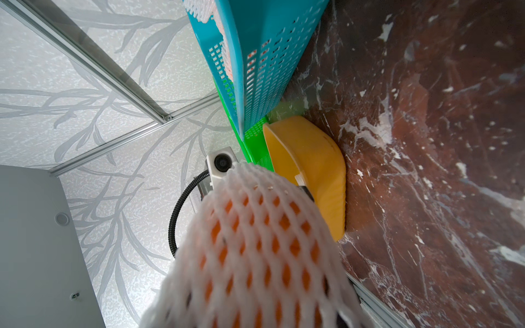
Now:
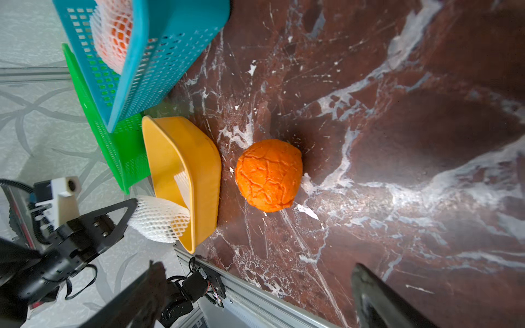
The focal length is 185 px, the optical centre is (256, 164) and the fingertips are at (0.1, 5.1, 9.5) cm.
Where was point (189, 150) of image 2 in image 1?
[304, 154]
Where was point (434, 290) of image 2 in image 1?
out of view
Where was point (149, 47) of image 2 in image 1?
[252, 62]
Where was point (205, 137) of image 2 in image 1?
[323, 135]
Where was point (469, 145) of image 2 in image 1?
out of view
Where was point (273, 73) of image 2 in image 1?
[431, 21]
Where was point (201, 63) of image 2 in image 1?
[312, 50]
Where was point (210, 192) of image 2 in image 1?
[334, 198]
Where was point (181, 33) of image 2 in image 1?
[281, 30]
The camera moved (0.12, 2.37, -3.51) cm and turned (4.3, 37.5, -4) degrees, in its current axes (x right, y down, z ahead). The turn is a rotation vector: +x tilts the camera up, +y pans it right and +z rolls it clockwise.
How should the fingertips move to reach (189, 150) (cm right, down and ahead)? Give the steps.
Same point in image 1: (304, 154)
Lens distortion: small
Corrected for the turn = (304, 154) rotated by (-4.3, -37.5, 4) degrees = (178, 167)
Disparity in y = 167 - 150 = 17 px
Pixels from centre = 167 - 164 = 3 px
Depth = (focal length * move down - pixels from centre * move ahead) / disparity = (185 * 2.37 - 3 * (-3.51)) / 17 = (438.45 - (-10.53)) / 17 = 448.98 / 17 = 26.4 cm
Right of the camera = (x - centre x) * depth / focal length = (189 - 256) * 26.4 / 185 = -9.6 cm
Down from the camera = (y - centre y) * depth / focal length = (150 - 164) * 26.4 / 185 = -2.0 cm
From the fingertips = (right, down, depth) - fingertips = (-9.6, -2.0, 26.4) - (0.1, 5.1, 9.5) = (-9.7, -7.1, 16.9) cm
Between the fingers? no
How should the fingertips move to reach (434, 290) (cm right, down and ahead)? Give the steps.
Same point in image 1: out of view, so can't triangulate
Depth by eye ~ 14.4 cm
Right of the camera ~ 13.9 cm
Down from the camera ~ 9.2 cm
From the fingertips = (right, down, depth) - fingertips = (13.9, 9.2, 14.4) - (0.1, 5.1, 9.5) = (13.8, 4.1, 4.9) cm
Between the fingers? no
